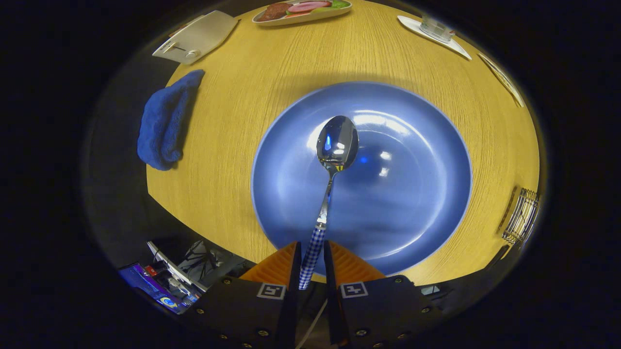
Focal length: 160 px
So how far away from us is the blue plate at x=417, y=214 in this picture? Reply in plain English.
The camera is 0.131 metres from the blue plate at x=417, y=214.
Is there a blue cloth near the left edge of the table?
Yes, there is.
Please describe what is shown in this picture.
A gripper with orange and black fingers holds a spoon with a checkered handle over a blue plate on a table, with a blue cloth and several other items around the edges.
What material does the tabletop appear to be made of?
Light-coloured wood
